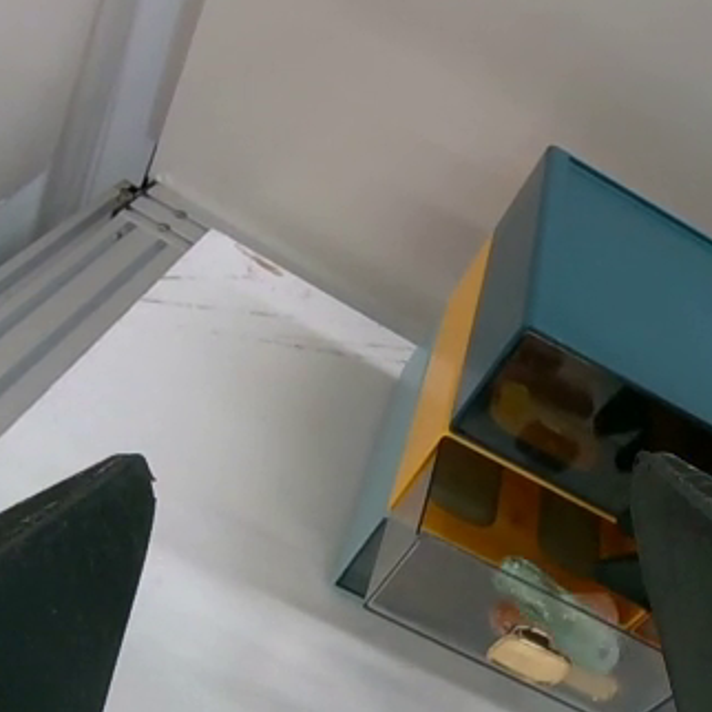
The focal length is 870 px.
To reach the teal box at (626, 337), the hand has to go right.
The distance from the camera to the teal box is 441 millimetres.
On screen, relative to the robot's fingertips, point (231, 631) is lower.
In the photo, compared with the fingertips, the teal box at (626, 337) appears higher.
